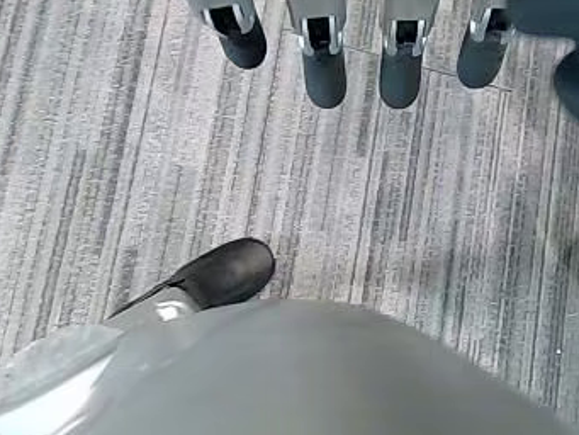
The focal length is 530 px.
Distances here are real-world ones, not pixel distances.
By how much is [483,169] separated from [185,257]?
347mm

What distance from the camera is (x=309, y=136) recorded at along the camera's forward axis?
58.3 cm

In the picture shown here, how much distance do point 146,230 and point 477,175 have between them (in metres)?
0.37

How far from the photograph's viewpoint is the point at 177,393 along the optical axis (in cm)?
17.1

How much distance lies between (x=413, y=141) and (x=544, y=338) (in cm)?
27.9

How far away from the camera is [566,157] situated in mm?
616

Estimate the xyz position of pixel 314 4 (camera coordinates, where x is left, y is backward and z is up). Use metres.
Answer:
(-0.007, -0.140, 0.056)

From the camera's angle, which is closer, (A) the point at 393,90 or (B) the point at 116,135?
(A) the point at 393,90

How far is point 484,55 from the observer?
5.83 inches

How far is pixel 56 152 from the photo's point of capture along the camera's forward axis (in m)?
0.55

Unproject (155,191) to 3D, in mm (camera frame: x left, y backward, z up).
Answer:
(130, -560, 27)

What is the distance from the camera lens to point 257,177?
57.3cm

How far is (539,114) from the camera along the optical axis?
2.025ft

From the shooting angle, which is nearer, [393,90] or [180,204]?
[393,90]

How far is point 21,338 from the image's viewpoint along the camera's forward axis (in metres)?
0.54

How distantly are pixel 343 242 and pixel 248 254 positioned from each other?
0.10 meters

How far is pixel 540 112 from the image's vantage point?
61.8cm

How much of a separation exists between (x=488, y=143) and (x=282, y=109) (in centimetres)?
24.5

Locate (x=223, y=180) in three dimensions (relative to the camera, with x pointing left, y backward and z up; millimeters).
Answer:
(66, -568, 38)

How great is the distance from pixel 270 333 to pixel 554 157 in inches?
21.48

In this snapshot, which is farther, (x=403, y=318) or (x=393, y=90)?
(x=403, y=318)
